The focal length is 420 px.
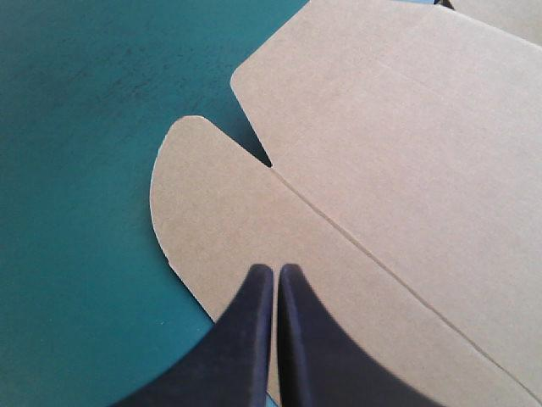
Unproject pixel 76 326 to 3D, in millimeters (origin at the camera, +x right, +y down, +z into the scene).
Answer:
(-125, 92, 272)

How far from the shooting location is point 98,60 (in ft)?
1.541

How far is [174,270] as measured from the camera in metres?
0.296

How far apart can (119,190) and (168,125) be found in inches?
3.27

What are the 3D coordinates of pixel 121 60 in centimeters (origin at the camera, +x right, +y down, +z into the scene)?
(-16.4, -13.7, 46.7)

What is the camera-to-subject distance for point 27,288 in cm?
29.1

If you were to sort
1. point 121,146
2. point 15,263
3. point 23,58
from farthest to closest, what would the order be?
1. point 23,58
2. point 121,146
3. point 15,263

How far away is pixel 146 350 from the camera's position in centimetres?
26.1

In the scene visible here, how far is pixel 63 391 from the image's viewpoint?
247 millimetres

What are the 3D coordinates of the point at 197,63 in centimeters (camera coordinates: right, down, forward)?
(-7.9, -13.2, 46.0)

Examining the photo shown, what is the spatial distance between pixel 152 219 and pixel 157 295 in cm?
6.7

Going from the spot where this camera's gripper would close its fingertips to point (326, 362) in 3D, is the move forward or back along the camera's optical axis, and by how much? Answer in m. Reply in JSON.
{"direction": "back", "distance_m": 0.050}

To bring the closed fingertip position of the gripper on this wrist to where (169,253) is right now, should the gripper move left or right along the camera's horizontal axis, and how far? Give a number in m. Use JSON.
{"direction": "left", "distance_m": 0.075}

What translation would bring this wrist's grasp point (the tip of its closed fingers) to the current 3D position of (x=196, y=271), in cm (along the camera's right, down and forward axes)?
(-5.3, 2.9, 17.0)

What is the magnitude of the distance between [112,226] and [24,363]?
104mm

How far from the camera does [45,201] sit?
0.341 metres

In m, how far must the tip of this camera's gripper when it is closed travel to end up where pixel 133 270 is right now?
0.203

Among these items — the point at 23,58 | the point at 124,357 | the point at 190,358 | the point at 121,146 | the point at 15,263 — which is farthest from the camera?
the point at 23,58

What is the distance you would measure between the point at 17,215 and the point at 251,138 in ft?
0.655

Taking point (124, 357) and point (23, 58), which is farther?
point (23, 58)

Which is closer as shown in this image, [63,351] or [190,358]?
[190,358]

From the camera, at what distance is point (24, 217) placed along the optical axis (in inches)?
13.06

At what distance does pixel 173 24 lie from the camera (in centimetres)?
51.3

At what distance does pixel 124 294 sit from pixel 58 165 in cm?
14.9

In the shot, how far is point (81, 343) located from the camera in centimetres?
26.5

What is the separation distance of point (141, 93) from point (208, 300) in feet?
0.797

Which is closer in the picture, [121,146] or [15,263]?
[15,263]
